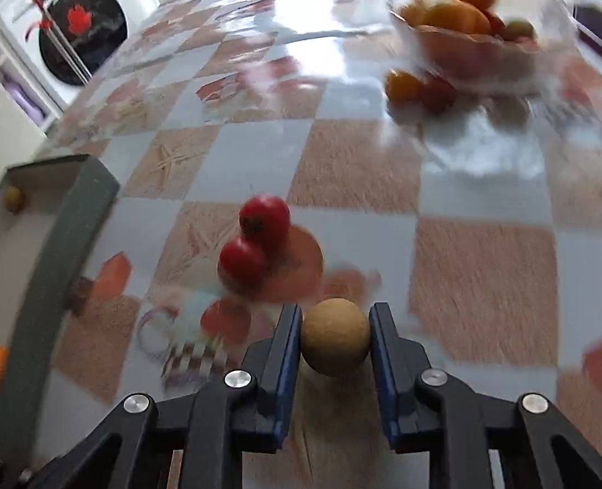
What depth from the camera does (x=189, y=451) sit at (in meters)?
0.052

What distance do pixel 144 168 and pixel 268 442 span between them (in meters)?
0.215

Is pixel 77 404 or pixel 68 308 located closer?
pixel 77 404

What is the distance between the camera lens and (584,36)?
0.168 meters

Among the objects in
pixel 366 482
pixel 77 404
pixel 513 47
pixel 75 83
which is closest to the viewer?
pixel 366 482

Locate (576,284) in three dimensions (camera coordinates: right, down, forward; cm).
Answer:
(11.6, 1.9, 10.9)

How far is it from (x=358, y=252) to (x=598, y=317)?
0.371 ft

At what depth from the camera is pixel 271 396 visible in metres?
0.073

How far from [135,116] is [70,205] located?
12.5cm

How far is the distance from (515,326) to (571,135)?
120mm

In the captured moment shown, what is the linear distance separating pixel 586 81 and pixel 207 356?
291mm

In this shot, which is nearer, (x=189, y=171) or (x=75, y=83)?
(x=189, y=171)

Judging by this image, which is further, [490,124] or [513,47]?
[490,124]

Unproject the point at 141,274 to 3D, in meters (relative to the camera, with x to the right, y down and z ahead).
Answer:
(-0.091, 0.017, 0.179)

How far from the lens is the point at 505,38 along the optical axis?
16.4 cm

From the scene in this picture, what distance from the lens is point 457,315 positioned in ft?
0.399

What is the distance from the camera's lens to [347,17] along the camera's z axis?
252 millimetres

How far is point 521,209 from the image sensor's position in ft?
0.434

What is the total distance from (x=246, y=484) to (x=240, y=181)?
153mm

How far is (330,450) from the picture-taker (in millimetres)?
112

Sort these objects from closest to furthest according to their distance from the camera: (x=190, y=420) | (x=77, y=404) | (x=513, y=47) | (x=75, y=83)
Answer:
(x=190, y=420), (x=513, y=47), (x=77, y=404), (x=75, y=83)

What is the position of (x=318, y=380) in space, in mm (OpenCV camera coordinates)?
(6, 54, 127)

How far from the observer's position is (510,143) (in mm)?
150
